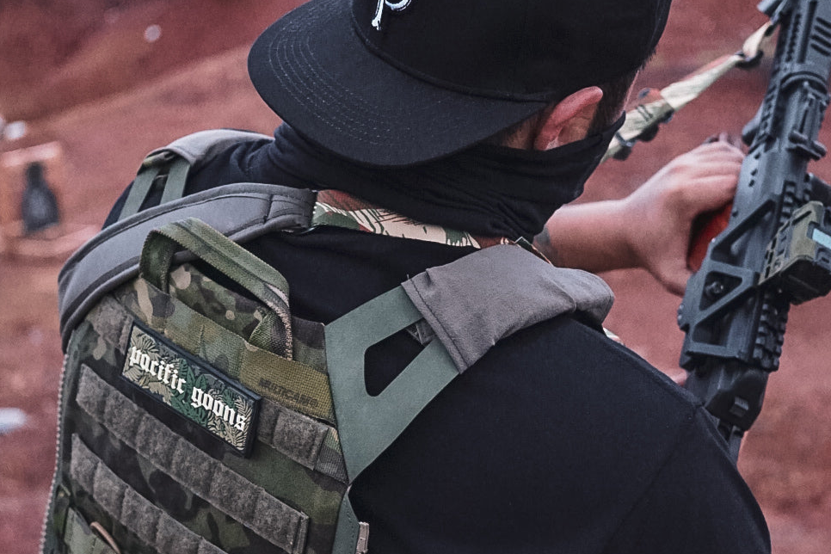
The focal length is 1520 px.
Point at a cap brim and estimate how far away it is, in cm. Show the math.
Location: (365, 91)
Opposite edges: (254, 46), (483, 138)
Size in the image = sqrt((483 - 254)^2 + (138 - 46)^2) = 247 px
Real size ≈ 14.6 cm
Depth = focal length * real size / size in the image = 1520 * 14.6 / 247 = 89.8 cm
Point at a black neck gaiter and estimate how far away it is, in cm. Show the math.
Location: (453, 183)
Opposite edges: (280, 174), (583, 186)
Size in the image = sqrt((583 - 280)^2 + (186 - 174)^2) = 303 px
Real size ≈ 18.1 cm
Depth = focal length * real size / size in the image = 1520 * 18.1 / 303 = 90.8 cm
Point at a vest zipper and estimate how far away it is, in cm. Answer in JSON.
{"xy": [55, 477], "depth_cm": 102.3}
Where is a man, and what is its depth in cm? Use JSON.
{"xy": [473, 169], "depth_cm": 89.9}
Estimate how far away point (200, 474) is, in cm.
89.4
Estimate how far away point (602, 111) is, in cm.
93.5
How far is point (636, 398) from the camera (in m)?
0.83
